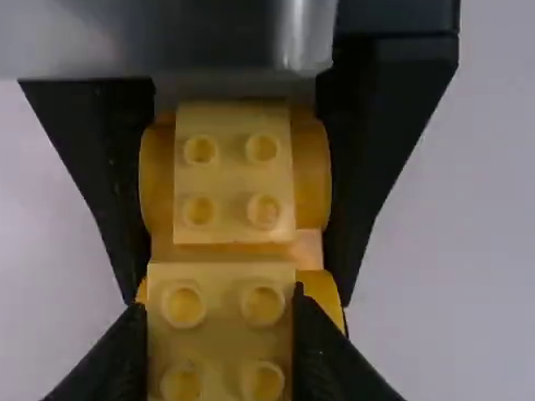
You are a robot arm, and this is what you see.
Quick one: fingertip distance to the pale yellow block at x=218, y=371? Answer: About 1.0 cm
